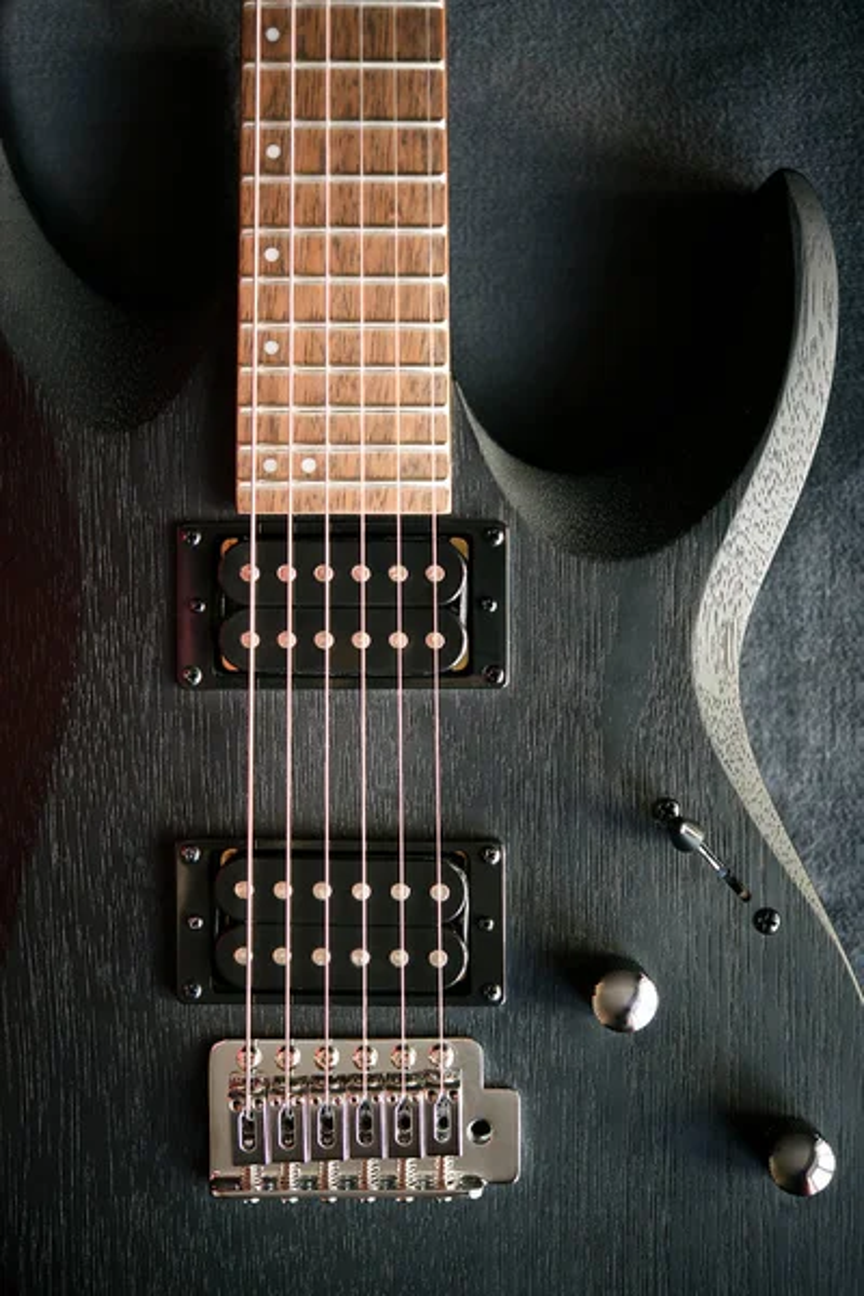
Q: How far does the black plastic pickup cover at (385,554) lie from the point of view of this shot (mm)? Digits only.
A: 571
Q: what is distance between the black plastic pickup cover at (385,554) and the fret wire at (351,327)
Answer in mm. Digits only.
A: 64
